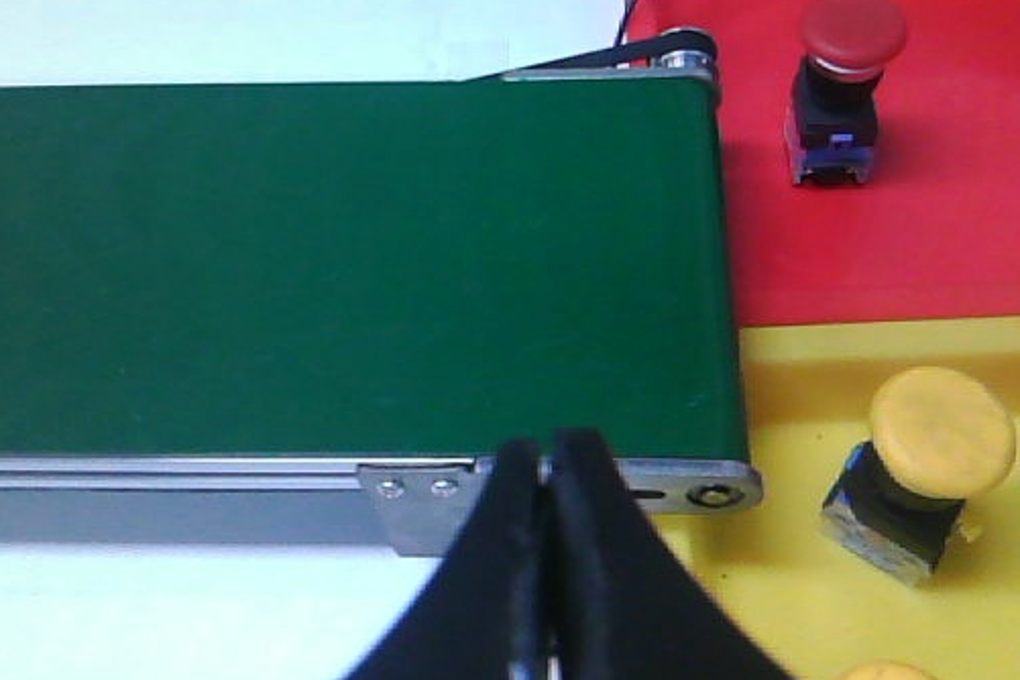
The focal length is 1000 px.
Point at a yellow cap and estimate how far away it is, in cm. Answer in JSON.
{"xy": [943, 432], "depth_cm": 26.7}
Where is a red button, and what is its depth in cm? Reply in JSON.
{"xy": [854, 29], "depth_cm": 35.9}
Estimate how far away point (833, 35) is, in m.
0.359
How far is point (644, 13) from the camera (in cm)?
43.9
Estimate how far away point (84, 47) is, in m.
0.495
